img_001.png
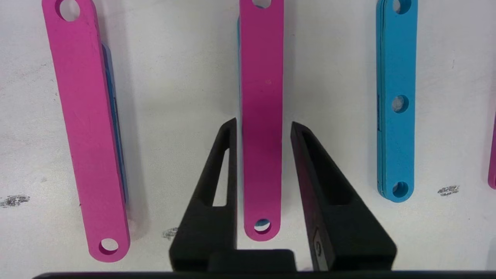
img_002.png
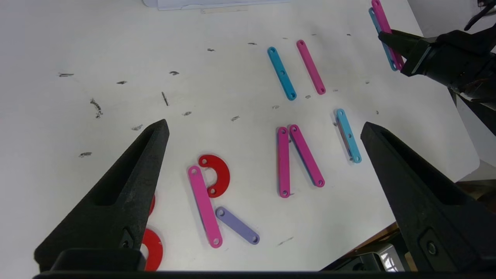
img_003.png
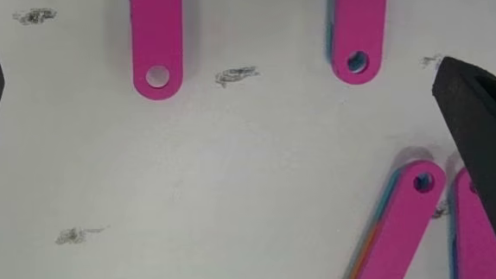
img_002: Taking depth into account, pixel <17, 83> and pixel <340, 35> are 63cm apart.
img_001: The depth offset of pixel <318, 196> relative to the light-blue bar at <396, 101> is -6cm.
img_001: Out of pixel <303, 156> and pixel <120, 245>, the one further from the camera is pixel <120, 245>.
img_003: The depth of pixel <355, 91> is 25cm.
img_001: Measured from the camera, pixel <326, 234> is 7cm away.
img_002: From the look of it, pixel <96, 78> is 39cm from the camera.
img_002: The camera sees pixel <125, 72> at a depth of 41cm.
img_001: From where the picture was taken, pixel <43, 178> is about 13cm away.
